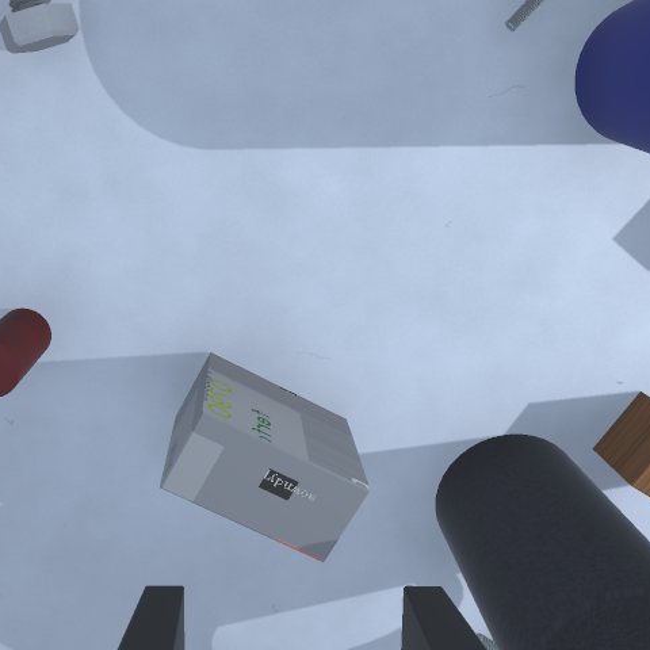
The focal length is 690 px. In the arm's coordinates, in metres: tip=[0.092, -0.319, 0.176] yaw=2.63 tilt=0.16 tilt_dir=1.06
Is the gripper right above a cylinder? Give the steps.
Cylinder: pixel (4, 354)
Where the gripper would land: (265, 342)
Error right in the image ≈ -0.101 m
Error up in the image ≈ 0.010 m
Image right, in the arm's axes = (cos(yaw), sin(yaw)) = (cos(2.63), sin(2.63)) = (-0.872, 0.490)
Image up, in the arm's axes = (-sin(yaw), cos(yaw)) = (-0.490, -0.872)
Move = error right × image right + error up × image up = -0.101 × (-0.872, 0.490) + 0.010 × (-0.490, -0.872) = (0.083, -0.058) m
Goal = tip + move = (0.092, -0.319) + (0.083, -0.058) = (0.175, -0.377) m
Distance to move = √(0.083² + (-0.058)²) = 0.101 m
Lined up (within 0.02 m)? 0.101 ≥ 0.02, so no
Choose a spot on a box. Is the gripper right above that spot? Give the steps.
Box: pixel (264, 459)
Where the gripper would land: (265, 342)
Error right in the image ≈ -0.003 m
Error up in the image ≈ -0.023 m
Image right, in the arm's axes = (cos(yaw), sin(yaw)) = (cos(2.63), sin(2.63)) = (-0.872, 0.490)
Image up, in the arm's axes = (-sin(yaw), cos(yaw)) = (-0.490, -0.872)
Move = error right × image right + error up × image up = -0.003 × (-0.872, 0.490) + (-0.023) × (-0.490, -0.872) = (0.014, 0.019) m
Goal = tip + move = (0.092, -0.319) + (0.014, 0.019) = (0.106, -0.300) m
Distance to move = √(0.014² + 0.019²) = 0.024 m
Lined up (within 0.02 m)? 0.024 ≥ 0.02, so no
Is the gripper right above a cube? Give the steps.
Cube: pixel (646, 450)
Where the gripper would land: (265, 342)
Error right in the image ≈ 0.161 m
Error up in the image ≈ -0.038 m
Image right, in the arm's axes = (cos(yaw), sin(yaw)) = (cos(2.63), sin(2.63)) = (-0.872, 0.490)
Image up, in the arm's axes = (-sin(yaw), cos(yaw)) = (-0.490, -0.872)
Move = error right × image right + error up × image up = 0.161 × (-0.872, 0.490) + (-0.038) × (-0.490, -0.872) = (-0.122, 0.112) m
Goal = tip + move = (0.092, -0.319) + (-0.122, 0.112) = (-0.030, -0.207) m
Distance to move = √((-0.122)² + 0.112²) = 0.166 m
Lined up (within 0.02 m)? 0.166 ≥ 0.02, so no
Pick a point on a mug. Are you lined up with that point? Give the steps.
Mug: pixel (553, 553)
Where the gripper would land: (265, 342)
Error right in the image ≈ 0.099 m
Error up in the image ≈ -0.049 m
Image right, in the arm's axes = (cos(yaw), sin(yaw)) = (cos(2.63), sin(2.63)) = (-0.872, 0.490)
Image up, in the arm's axes = (-sin(yaw), cos(yaw)) = (-0.490, -0.872)
Move = error right × image right + error up × image up = 0.099 × (-0.872, 0.490) + (-0.049) × (-0.490, -0.872) = (-0.062, 0.091) m
Goal = tip + move = (0.092, -0.319) + (-0.062, 0.091) = (0.030, -0.228) m
Distance to move = √((-0.062)² + 0.091²) = 0.110 m
Lined up (within 0.02 m)? 0.110 ≥ 0.02, so no
